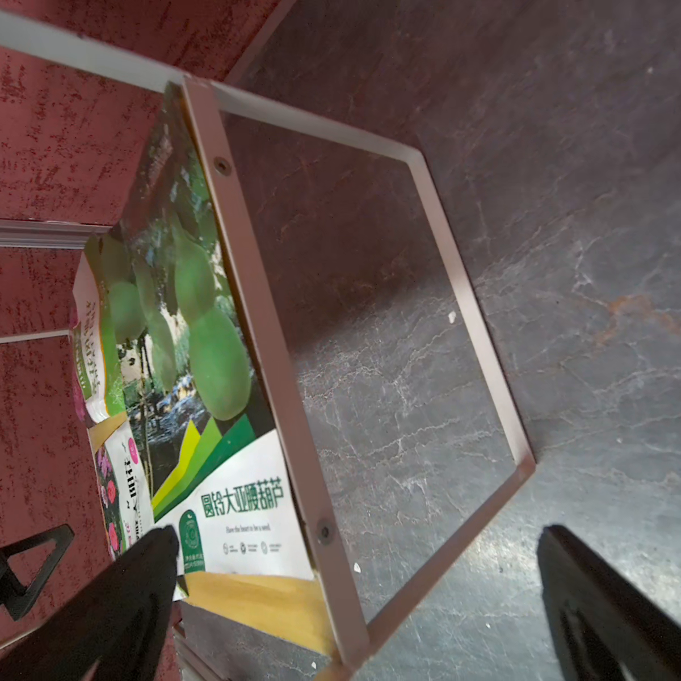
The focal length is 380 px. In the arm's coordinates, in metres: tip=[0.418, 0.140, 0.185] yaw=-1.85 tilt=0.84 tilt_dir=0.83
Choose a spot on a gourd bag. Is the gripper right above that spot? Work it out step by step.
Gourd bag: pixel (197, 353)
Going straight down, the gripper lands at: (569, 403)
Offset right in the image ≈ -0.090 m
Offset up in the image ≈ 0.035 m
Image right, in the arm's axes = (cos(yaw), sin(yaw)) = (cos(-1.85), sin(-1.85)) = (-0.276, -0.961)
Image up, in the arm's axes = (-sin(yaw), cos(yaw)) = (0.961, -0.276)
Move = offset right × image right + offset up × image up = -0.090 × (-0.276, -0.961) + 0.035 × (0.961, -0.276) = (0.058, 0.077) m
New position = tip + move = (0.418, 0.140) + (0.058, 0.077) = (0.476, 0.217) m
Length of the move = √(0.058² + 0.077²) = 0.096 m
Lined up (within 0.02 m)? 0.096 ≥ 0.02, so no
